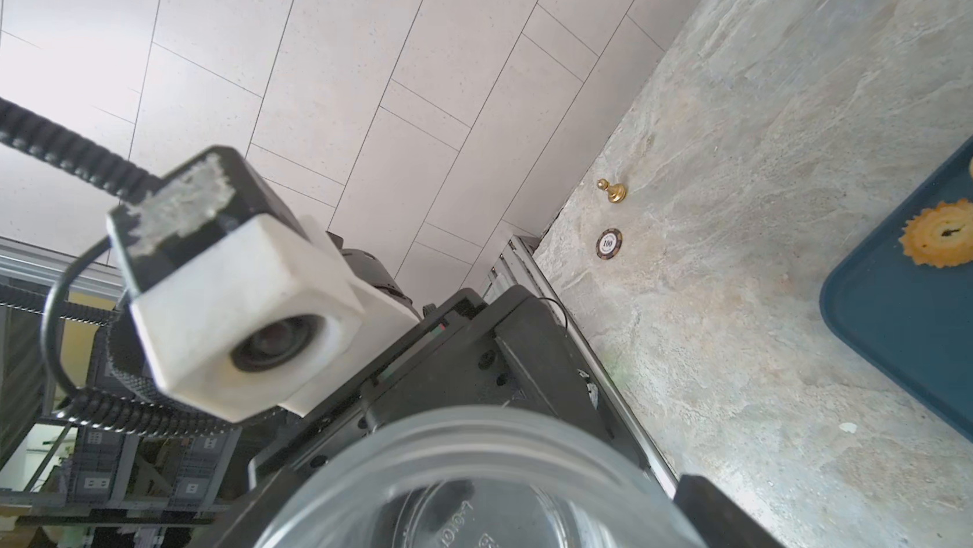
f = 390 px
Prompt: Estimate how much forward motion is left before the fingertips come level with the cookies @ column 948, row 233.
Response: Roughly 7.0 in.

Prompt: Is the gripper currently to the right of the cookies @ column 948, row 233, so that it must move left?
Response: no

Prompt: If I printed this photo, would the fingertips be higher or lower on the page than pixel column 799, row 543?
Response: Higher.

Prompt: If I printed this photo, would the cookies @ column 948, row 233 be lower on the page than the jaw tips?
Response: No.

